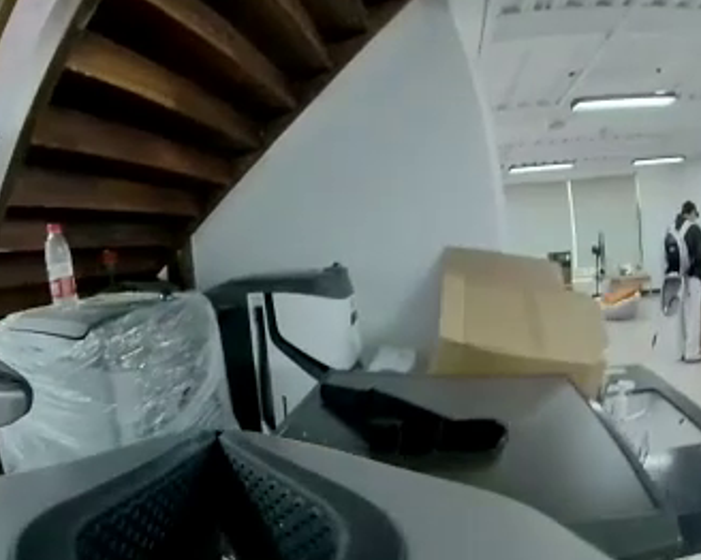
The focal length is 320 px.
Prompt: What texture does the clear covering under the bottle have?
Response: Shiny and wrinkled, like plastic wrap

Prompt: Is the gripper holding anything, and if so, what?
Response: No held object is visible

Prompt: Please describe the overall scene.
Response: The view looks across some grey and white equipment stored beneath a dark wooden staircase, with a bottle on a plastic-wrapped item and a cardboard box nearby. A black object lies on a flat grey surface in the middle. On the right, a bright room with ceiling lights opens up, and a person is standing there.

Prompt: How much distance separates the camera from the spot at [411, 422]? Use feet. Number only.
Response: 1.7

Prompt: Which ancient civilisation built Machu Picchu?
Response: The Inca

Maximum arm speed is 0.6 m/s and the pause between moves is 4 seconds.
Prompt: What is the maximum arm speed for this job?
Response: 0.6 m/s

